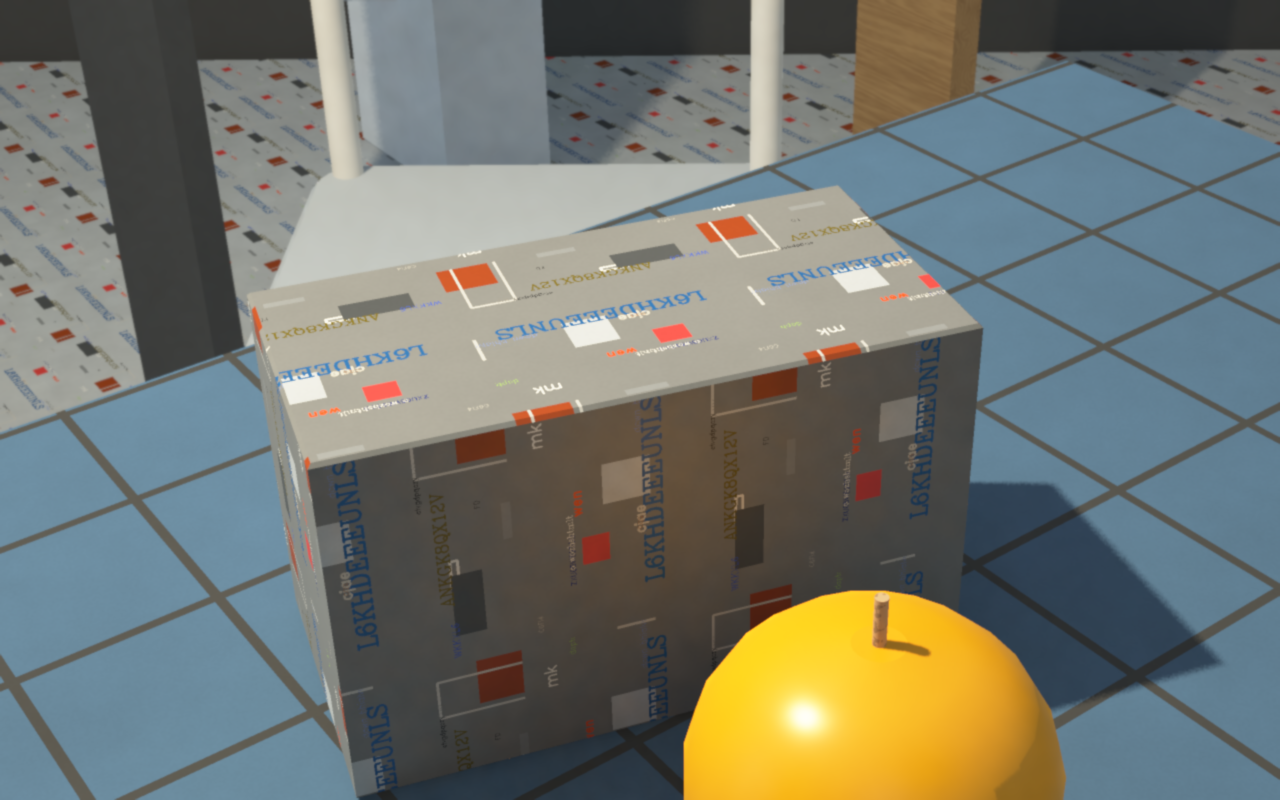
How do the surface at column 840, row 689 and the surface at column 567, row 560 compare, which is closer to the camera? The surface at column 840, row 689.
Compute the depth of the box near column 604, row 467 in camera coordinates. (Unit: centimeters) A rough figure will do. Roughly 35 centimetres.
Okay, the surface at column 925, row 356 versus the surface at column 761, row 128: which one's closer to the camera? The surface at column 925, row 356.
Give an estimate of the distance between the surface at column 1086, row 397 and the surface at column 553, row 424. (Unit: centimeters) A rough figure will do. Roughly 20 centimetres.
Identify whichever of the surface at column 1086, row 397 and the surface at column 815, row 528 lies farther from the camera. The surface at column 1086, row 397.
